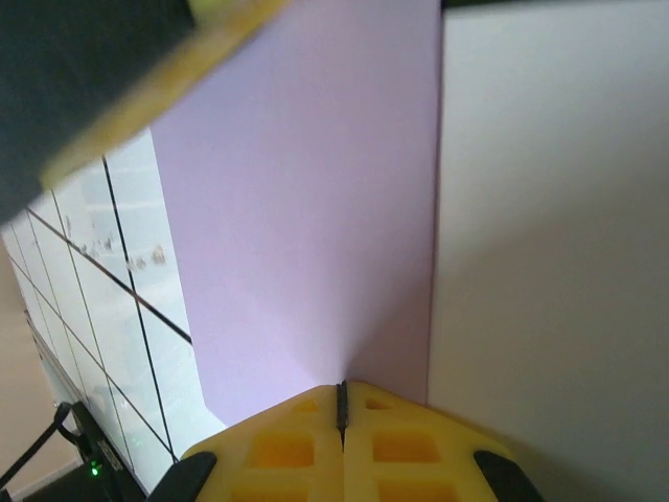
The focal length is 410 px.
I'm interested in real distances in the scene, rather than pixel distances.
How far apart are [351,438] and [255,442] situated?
0.053 ft

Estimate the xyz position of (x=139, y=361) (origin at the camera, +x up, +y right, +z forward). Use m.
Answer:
(-0.056, -0.103, 0.217)

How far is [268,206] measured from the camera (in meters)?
0.095

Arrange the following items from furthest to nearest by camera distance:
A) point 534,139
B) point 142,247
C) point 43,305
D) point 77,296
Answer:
point 43,305
point 77,296
point 142,247
point 534,139

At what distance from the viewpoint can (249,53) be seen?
84mm

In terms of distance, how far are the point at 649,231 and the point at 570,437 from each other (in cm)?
3.3

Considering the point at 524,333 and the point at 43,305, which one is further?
the point at 43,305

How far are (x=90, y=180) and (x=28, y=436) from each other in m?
0.630

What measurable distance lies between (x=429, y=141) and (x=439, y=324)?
3.1 cm

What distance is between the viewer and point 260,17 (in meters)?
0.077

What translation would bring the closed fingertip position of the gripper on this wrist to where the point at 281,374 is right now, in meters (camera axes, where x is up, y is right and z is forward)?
(0.002, -0.017, 0.021)

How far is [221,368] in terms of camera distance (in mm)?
141

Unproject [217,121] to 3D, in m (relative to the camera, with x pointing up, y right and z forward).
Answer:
(0.032, -0.028, 0.099)

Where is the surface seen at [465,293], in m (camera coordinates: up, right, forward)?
(-0.006, 0.021, 0.066)

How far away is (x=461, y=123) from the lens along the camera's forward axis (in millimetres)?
58

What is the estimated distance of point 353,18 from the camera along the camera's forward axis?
6.4 centimetres

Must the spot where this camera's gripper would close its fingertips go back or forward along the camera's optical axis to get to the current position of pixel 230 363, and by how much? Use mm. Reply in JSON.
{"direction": "forward", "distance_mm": 42}

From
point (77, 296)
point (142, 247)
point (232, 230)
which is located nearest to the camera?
point (232, 230)

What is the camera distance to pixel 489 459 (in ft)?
0.199

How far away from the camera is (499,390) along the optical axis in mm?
67

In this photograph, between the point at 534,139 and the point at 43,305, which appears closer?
the point at 534,139

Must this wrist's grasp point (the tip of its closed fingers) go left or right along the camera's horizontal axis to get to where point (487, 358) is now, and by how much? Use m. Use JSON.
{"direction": "right", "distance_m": 0.023}

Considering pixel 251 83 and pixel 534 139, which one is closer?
pixel 534 139

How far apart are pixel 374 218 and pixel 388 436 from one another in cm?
3.8

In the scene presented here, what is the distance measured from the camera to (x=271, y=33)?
78mm

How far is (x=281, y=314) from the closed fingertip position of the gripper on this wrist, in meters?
0.027
